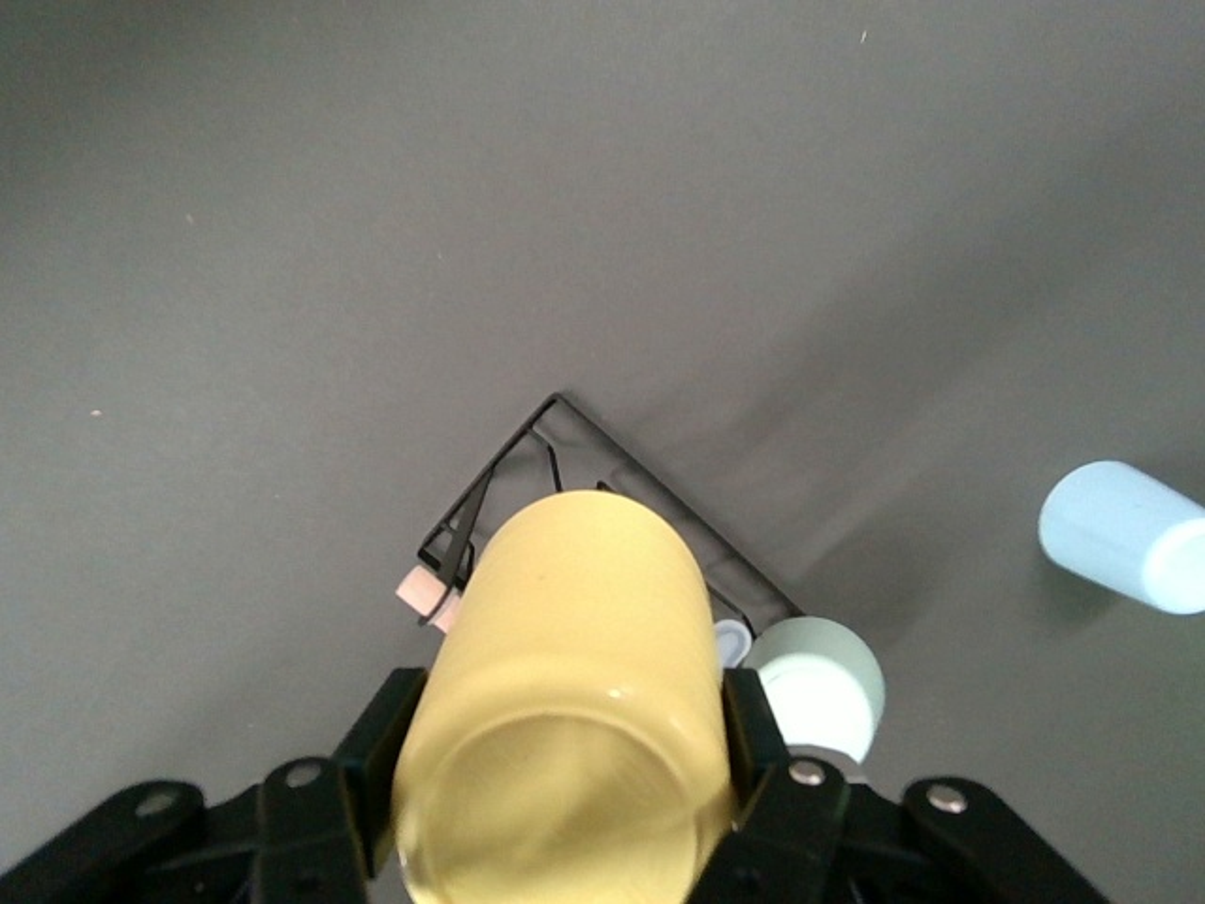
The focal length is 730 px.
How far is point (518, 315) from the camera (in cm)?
42.0
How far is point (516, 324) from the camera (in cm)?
42.1
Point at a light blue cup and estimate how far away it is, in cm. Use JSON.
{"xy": [1128, 537], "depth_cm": 40.4}
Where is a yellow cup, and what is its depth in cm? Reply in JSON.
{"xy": [567, 716], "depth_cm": 12.6}
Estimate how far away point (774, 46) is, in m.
0.39
